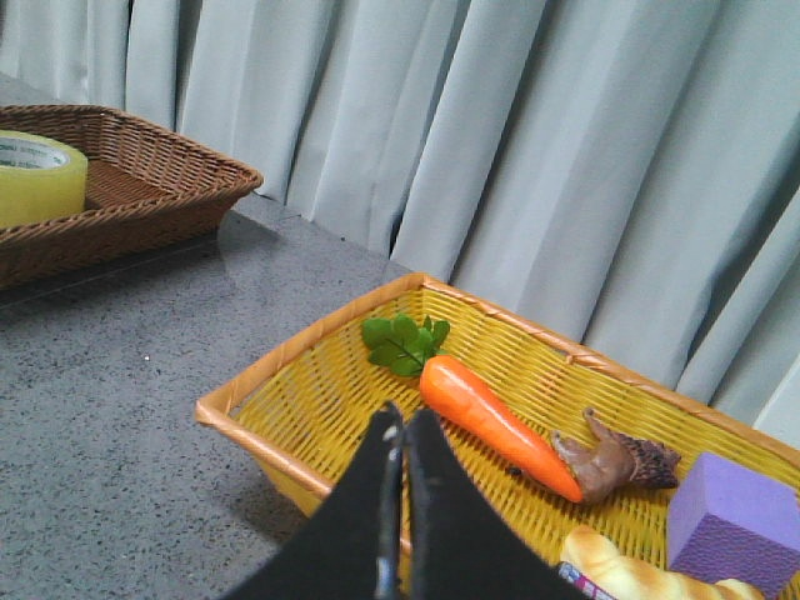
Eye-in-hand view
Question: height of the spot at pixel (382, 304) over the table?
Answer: ~58 mm.

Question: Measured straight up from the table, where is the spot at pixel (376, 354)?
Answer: ~30 mm.

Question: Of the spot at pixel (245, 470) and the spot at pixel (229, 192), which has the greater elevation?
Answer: The spot at pixel (229, 192).

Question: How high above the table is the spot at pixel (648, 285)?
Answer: ~82 mm.

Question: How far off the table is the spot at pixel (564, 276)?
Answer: ~59 mm.

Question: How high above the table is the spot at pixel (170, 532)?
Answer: ~0 mm.

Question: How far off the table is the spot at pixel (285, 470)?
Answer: ~59 mm.

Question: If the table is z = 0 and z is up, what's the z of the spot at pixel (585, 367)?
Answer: ~58 mm.

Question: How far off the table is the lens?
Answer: ~277 mm.

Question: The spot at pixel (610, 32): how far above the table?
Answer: ~297 mm.

